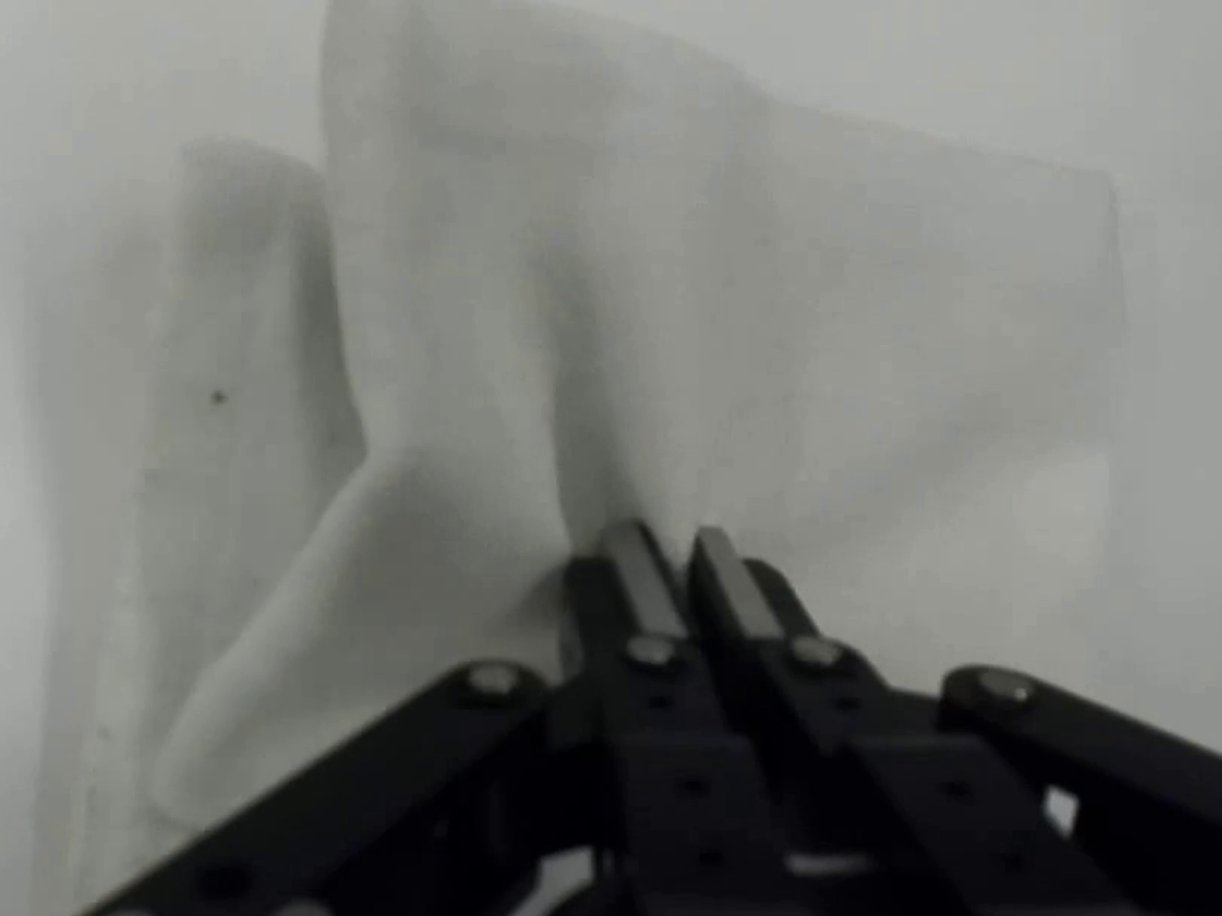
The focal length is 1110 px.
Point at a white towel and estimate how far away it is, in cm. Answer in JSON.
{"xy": [642, 294], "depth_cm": 16.3}
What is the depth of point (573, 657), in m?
0.150
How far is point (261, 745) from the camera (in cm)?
17.1
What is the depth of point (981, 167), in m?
0.190
